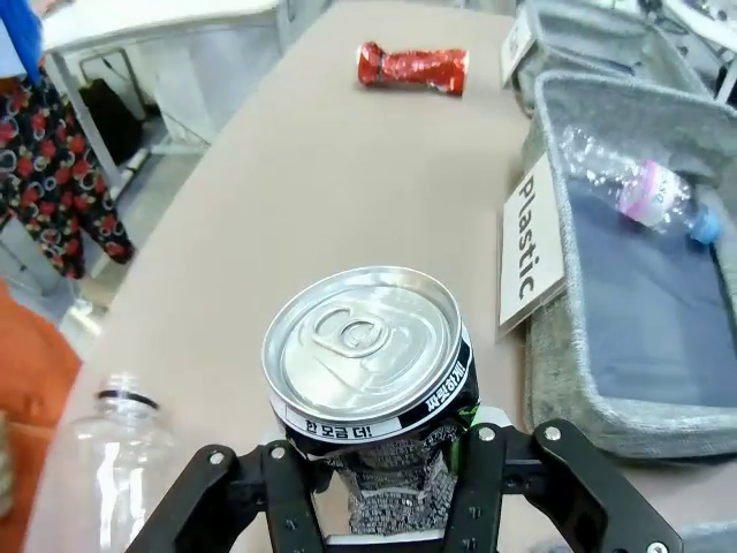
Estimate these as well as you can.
(1) Which is the more faraway one, the point at (286, 289) or the point at (286, 142)?
Solution: point at (286, 142)
(2) what's the real distance the point at (606, 221) to the point at (708, 339)
[cm]
Solution: 13.5
(3) Between the point at (651, 444) and the point at (606, 221), which is at greater depth?
Solution: point at (606, 221)
(4) Give the depth of the point at (708, 339) relative to the camera. [cm]
Solution: 25.2
(5) At what distance from the camera does the point at (248, 76) appear? [cm]
Solution: 166.5
(6) How far is the point at (165, 222) from me, looking through this camera? [cm]
Solution: 34.7
